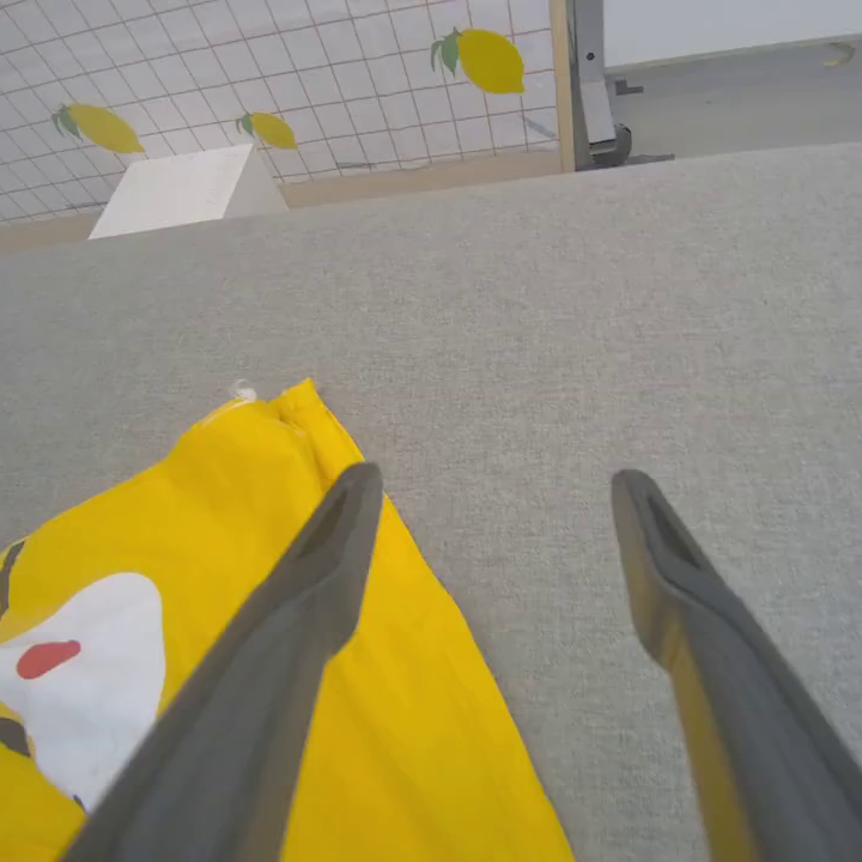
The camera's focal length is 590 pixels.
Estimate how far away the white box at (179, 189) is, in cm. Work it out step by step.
Physical size ~ 24.9 cm
Endpoints: (110, 200), (270, 177)
Size in the image = sqrt((270 - 110)**2 + (200 - 177)**2) = 162 px
Distance = focal length * physical size / size in the image = 590 * 24.9 / 162 = 90.7 cm
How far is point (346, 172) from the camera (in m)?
0.95
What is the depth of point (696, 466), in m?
0.26
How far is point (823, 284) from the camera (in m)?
0.30
